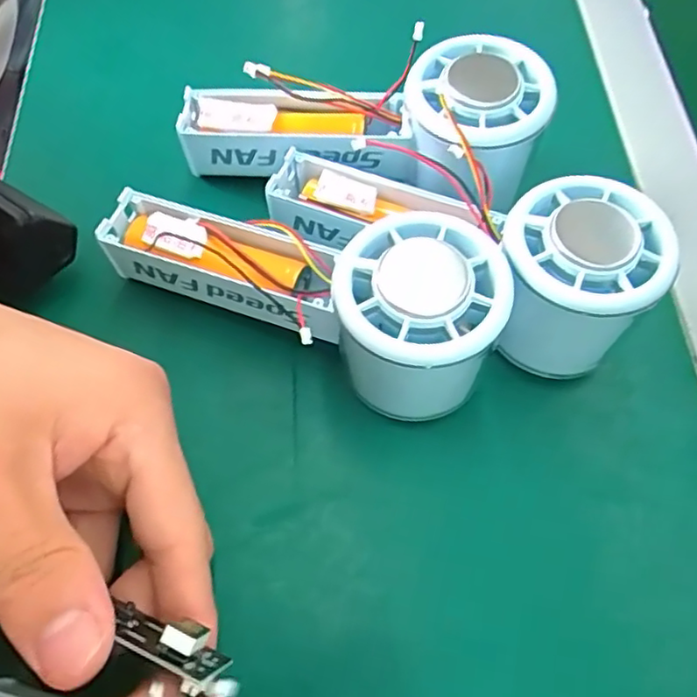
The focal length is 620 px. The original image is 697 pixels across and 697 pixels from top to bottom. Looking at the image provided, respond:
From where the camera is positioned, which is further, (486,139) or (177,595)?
(486,139)

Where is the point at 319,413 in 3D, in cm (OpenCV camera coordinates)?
(-1.1, 2.5, 23.7)

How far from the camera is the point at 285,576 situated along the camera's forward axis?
213 mm

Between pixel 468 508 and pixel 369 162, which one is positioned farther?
pixel 369 162

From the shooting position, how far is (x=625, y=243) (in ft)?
0.666

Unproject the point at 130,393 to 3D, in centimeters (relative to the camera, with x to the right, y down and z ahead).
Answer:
(-6.1, 1.3, 17.2)

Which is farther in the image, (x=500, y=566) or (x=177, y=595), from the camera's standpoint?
(x=500, y=566)

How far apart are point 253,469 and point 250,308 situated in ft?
0.198

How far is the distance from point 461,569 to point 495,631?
23 millimetres

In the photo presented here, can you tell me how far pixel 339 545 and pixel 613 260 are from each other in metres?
0.135

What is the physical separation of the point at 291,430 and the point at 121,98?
0.485 meters

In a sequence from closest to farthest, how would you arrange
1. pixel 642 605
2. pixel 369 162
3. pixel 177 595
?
pixel 177 595, pixel 642 605, pixel 369 162

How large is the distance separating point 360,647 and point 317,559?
0.104 ft

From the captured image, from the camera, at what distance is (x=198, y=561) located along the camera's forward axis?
0.173m

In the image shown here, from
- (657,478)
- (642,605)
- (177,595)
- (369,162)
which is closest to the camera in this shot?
(177,595)

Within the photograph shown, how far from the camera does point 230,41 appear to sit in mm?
511

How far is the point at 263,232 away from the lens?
0.758ft

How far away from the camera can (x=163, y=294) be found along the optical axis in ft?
0.828

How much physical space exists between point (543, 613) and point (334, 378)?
4.42 inches

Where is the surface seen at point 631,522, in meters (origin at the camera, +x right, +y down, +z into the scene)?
(0.105, 0.065, 0.229)

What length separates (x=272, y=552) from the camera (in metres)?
0.216

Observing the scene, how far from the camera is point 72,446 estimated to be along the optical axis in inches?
6.43

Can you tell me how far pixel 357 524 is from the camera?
22.2 centimetres
